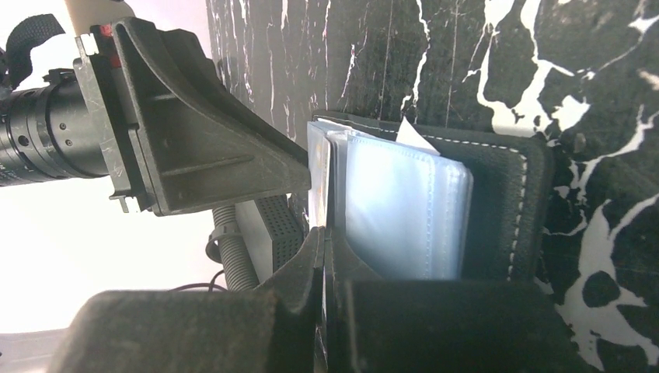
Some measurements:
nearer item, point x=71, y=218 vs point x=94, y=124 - point x=94, y=124
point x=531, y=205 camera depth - 7.4 centimeters
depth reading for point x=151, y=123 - 17.2 centimeters
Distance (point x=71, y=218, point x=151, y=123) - 61.6 centimeters
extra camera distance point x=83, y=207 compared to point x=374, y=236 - 51.4 centimeters
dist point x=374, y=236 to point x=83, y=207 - 70.7 centimeters
